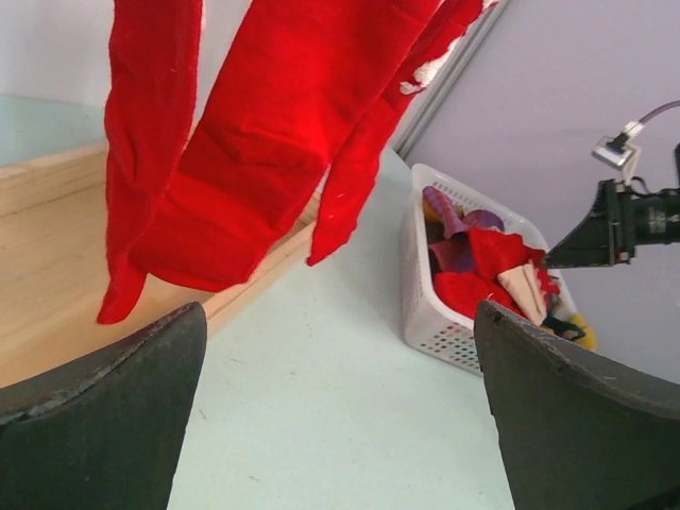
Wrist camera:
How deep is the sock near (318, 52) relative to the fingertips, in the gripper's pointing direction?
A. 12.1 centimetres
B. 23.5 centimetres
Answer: A
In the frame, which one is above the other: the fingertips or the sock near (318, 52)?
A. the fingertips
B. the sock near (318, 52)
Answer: B
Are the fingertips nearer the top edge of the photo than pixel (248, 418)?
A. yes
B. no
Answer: A
